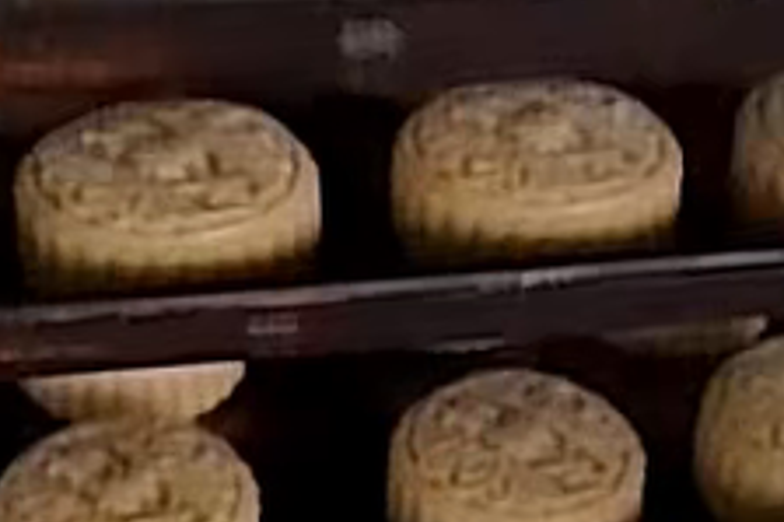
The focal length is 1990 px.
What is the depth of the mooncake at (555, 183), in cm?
46.8
